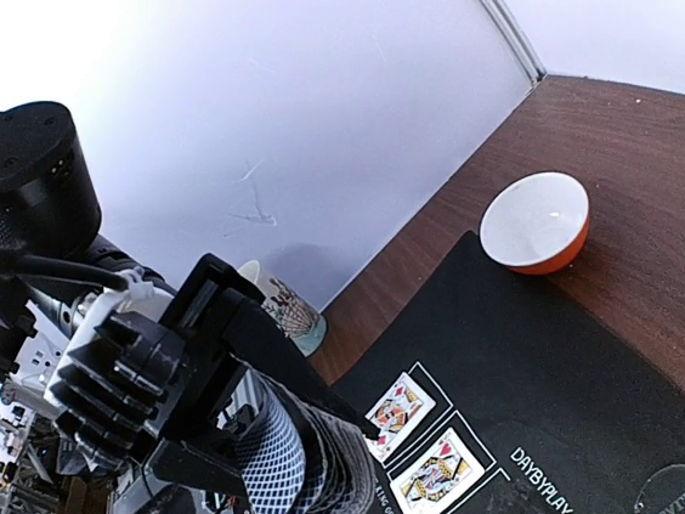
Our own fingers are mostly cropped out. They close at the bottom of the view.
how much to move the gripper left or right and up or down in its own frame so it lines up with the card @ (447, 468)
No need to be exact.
10 cm to the right; 19 cm down
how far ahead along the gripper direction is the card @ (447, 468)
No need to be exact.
18 cm
